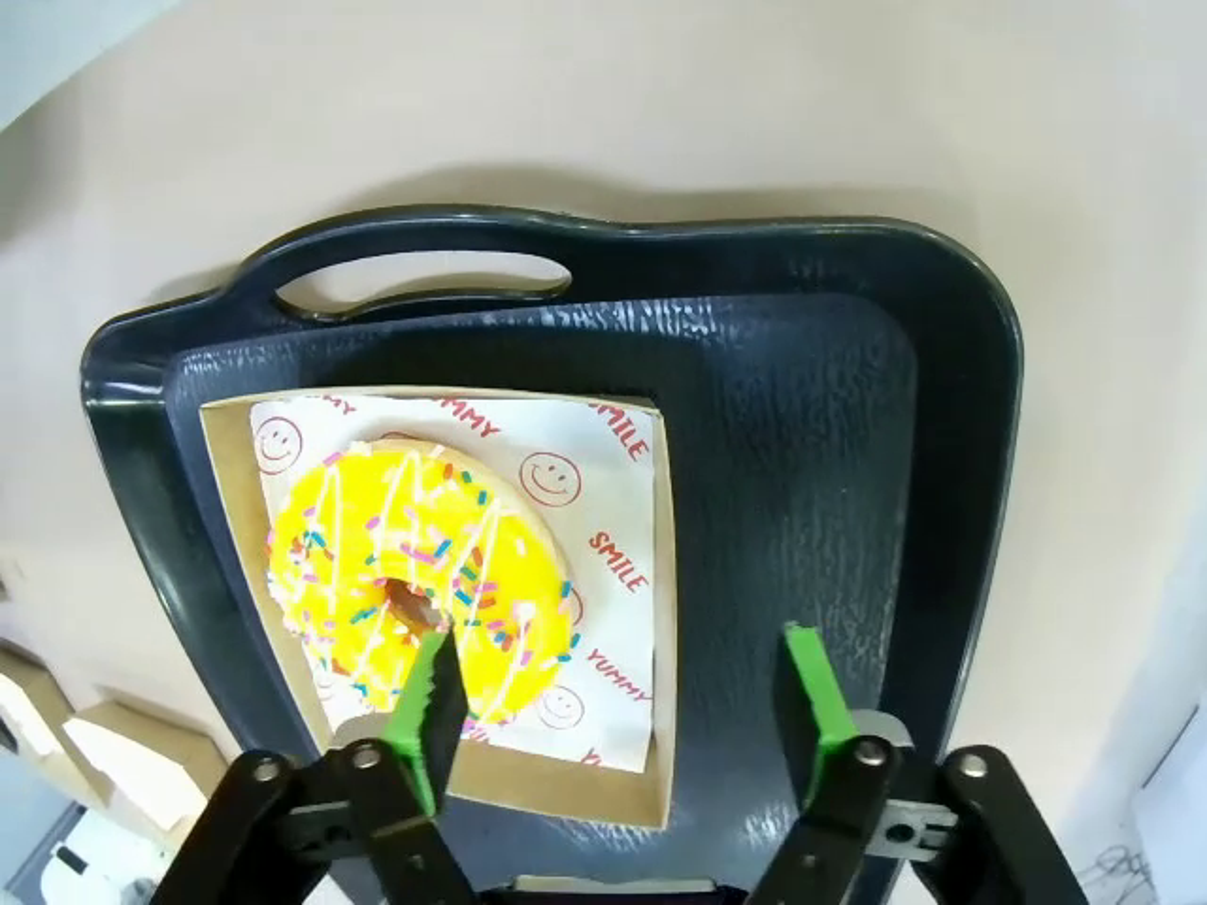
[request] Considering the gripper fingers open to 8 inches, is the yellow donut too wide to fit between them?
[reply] no
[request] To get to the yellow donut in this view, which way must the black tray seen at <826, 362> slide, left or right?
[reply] left
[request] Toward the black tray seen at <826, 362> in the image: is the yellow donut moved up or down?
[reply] up
